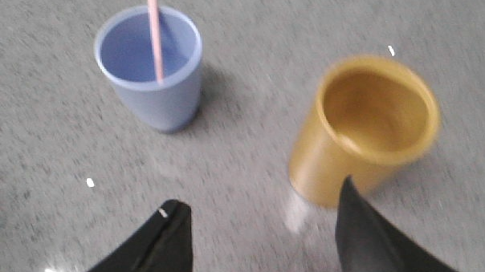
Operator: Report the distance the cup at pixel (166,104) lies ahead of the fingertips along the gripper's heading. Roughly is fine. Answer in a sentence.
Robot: In the pointing direction, the distance still to close between the jaws and the cup at pixel (166,104) is 202mm.
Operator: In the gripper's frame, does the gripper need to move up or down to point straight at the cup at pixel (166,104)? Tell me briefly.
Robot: Go down.
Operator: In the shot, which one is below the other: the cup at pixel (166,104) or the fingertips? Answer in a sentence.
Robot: In the shot, the fingertips are below the cup at pixel (166,104).
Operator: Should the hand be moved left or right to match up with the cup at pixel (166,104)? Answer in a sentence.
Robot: In this image, the cup at pixel (166,104) sits on the gripper's left.
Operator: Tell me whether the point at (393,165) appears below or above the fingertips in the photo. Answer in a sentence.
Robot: The point at (393,165) appears above the fingertips in the photo.
